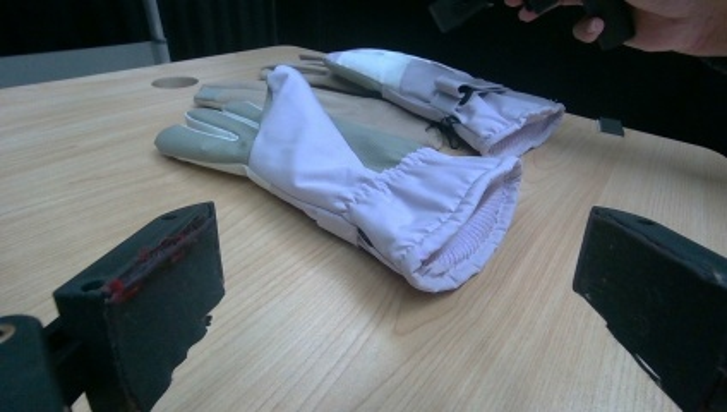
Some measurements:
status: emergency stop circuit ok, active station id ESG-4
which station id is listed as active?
the active station id is ESG-4.

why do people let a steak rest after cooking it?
resting helps the meat hold on to its juices when you cut it.

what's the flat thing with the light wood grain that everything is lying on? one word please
table

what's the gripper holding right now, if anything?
nothing, it's empty

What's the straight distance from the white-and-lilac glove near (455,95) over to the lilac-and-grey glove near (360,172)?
roughly 157 millimeters

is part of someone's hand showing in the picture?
yes, at the top right

